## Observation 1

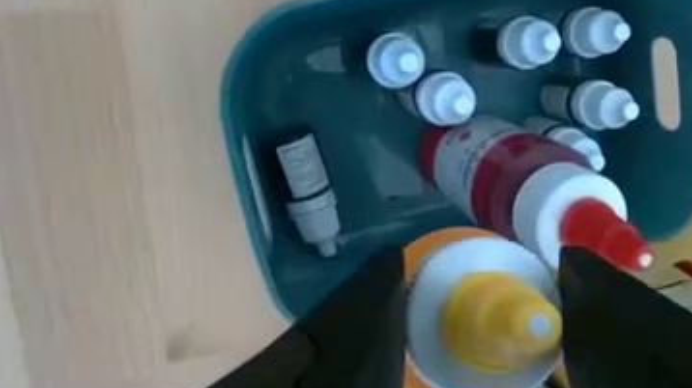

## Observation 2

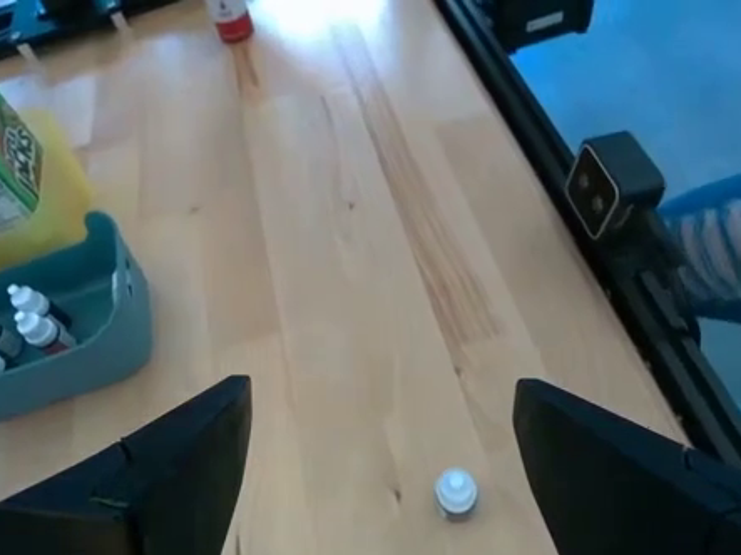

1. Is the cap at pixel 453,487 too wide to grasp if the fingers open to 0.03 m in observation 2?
nope
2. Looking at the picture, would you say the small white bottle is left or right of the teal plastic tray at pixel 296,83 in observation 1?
right
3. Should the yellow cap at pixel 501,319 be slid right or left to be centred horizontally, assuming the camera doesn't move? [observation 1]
left
